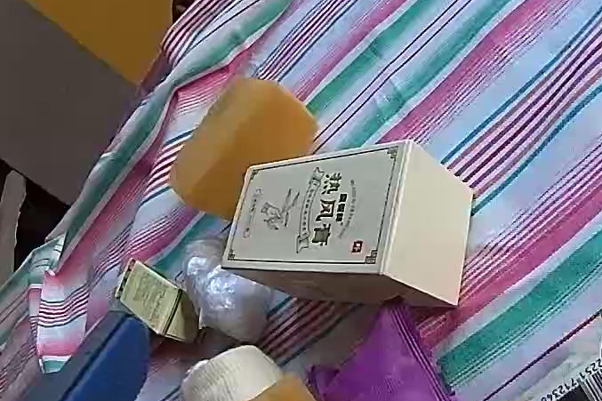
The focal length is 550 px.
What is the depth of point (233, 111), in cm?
29.4
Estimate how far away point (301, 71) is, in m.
0.350
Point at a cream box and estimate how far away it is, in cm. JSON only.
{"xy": [369, 224], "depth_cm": 19.1}
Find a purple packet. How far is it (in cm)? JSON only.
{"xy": [389, 393], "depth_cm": 17.8}
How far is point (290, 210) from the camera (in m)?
0.222
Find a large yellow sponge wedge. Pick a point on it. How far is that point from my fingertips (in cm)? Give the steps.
Where the fingertips would meet: pixel (378, 304), depth ≈ 12.9 cm
Large yellow sponge wedge: pixel (255, 124), depth ≈ 28.6 cm
Forward = object depth - fingertip depth = 28.6 - 12.9 = 15.7 cm
Right of the fingertips ≈ -6.4 cm
Down from the fingertips ≈ -5.2 cm
Total distance = √(forward² + right² + down²) = √(15.7² + (-6.4)² + (-5.2)²) = 17.7 cm
